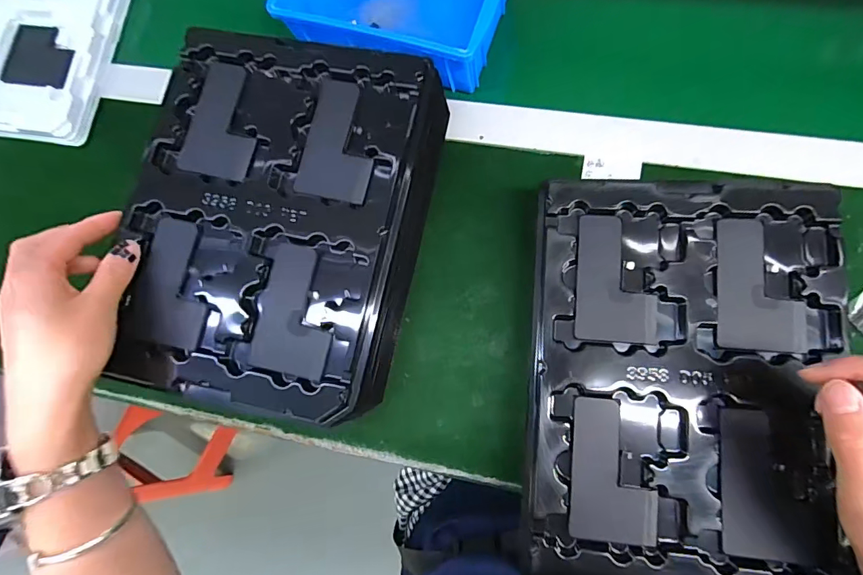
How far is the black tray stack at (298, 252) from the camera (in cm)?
36.4
